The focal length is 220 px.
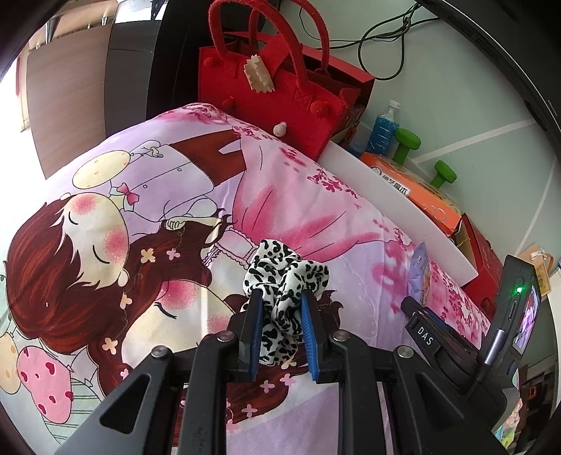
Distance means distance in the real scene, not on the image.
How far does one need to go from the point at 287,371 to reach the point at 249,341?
92 millimetres

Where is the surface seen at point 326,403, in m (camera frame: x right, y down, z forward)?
(0.036, 0.126, 0.130)

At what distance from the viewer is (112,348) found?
102 mm

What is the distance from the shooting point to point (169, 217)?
0.549ft

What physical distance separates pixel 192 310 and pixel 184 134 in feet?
0.683

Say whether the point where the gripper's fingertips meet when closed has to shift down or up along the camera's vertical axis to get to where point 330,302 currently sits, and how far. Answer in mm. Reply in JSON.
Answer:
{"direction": "down", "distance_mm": 22}

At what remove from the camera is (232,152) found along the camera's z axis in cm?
25.3

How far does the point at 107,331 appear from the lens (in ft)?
0.348

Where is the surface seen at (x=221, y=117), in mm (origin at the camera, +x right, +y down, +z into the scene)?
(-96, -206, 306)

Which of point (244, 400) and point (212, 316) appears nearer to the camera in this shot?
point (244, 400)

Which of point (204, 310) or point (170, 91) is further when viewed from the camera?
point (170, 91)

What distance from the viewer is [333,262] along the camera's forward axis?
0.716 ft

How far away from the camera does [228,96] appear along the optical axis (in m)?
0.336

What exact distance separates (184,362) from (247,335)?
2.6 centimetres

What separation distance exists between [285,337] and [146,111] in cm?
48.5

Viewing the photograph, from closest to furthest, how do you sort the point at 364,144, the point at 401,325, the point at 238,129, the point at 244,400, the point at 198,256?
the point at 244,400, the point at 198,256, the point at 401,325, the point at 238,129, the point at 364,144

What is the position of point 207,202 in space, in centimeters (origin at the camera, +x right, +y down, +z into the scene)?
(-6.9, -3.7, 19.4)

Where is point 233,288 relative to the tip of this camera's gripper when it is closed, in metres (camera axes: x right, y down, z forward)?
(-0.035, 0.002, 0.031)

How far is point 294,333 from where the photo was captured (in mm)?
113

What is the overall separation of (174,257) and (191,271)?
0.057 ft

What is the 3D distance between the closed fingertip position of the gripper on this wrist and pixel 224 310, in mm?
47

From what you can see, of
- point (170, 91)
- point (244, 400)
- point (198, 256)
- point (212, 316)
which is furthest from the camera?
point (170, 91)

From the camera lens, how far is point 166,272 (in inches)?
5.74

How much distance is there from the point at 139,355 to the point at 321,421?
14.1 centimetres

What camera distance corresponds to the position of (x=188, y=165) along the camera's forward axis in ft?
0.671

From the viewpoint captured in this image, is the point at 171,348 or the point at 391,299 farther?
the point at 391,299

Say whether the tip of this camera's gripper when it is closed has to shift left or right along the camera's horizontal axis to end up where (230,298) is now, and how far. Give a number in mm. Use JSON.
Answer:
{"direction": "left", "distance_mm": 36}
